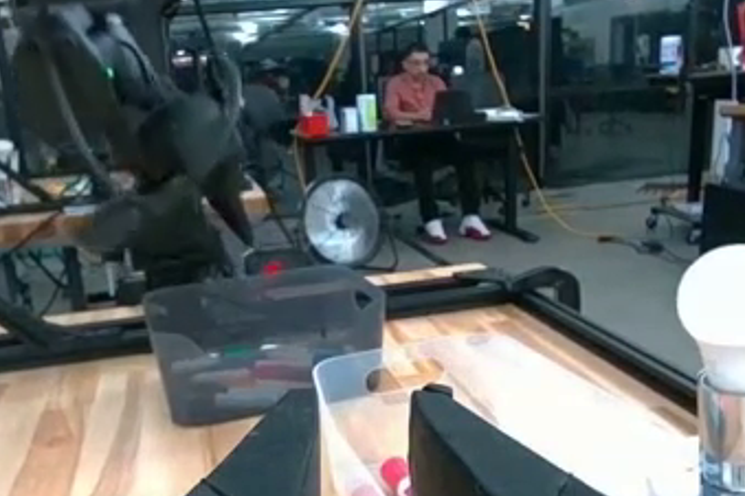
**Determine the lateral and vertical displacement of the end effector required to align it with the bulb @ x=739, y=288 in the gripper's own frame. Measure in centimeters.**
right by 20.6 cm, down by 6.3 cm

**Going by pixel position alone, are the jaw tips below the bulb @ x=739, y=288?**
yes

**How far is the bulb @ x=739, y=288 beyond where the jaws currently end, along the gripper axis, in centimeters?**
approx. 24.2 cm

